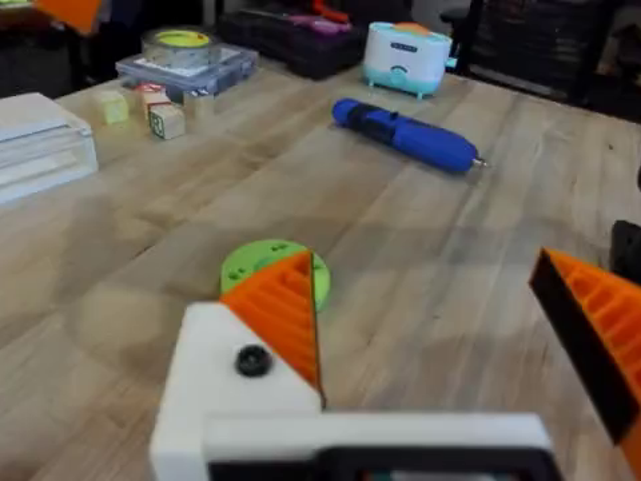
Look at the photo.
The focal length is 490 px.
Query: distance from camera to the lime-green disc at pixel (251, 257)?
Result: Maybe 0.406 metres.
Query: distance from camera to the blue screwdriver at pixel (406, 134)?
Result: Maybe 0.614 metres.
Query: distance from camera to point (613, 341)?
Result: Maybe 0.130 metres.
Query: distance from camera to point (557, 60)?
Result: Maybe 1.642 metres.
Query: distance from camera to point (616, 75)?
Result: Maybe 1.835 metres.
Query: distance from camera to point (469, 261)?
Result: Maybe 0.472 metres.
